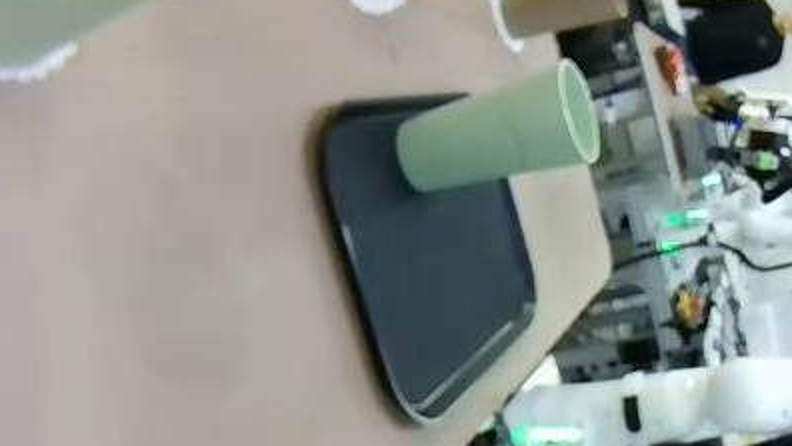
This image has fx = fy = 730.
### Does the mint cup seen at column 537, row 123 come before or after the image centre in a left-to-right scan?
after

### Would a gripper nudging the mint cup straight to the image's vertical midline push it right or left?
left

